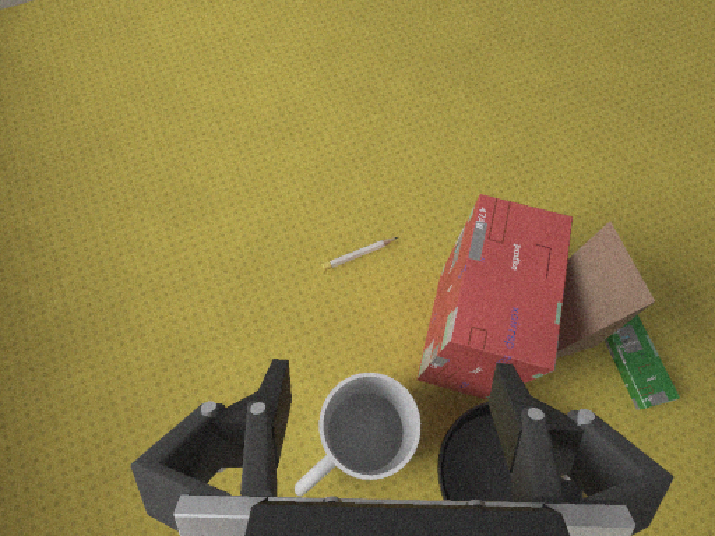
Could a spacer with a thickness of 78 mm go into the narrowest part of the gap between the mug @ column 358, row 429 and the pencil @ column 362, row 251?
Yep.
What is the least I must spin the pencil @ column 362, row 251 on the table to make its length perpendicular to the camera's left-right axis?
64 deg.
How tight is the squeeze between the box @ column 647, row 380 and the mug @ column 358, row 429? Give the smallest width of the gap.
214 mm.
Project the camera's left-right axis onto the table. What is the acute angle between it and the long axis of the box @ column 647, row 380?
75 deg.
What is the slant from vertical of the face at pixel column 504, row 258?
90 deg.
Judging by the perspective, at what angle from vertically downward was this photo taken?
22 deg.
